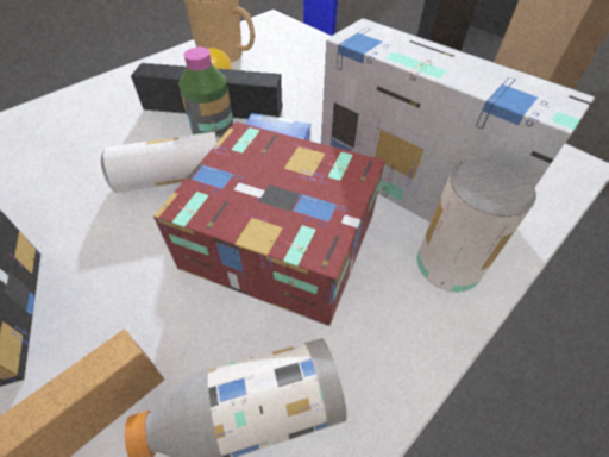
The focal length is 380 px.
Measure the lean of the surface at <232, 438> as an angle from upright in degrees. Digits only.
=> 39
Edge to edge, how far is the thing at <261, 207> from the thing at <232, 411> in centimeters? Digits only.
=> 2.9
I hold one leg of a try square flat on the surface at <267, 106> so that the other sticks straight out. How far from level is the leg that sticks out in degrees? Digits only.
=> 0
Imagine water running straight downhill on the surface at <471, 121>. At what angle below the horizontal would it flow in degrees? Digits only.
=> 90
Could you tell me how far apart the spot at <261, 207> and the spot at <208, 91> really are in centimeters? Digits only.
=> 20.1
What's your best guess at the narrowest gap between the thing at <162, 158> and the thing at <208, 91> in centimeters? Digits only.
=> 1.8
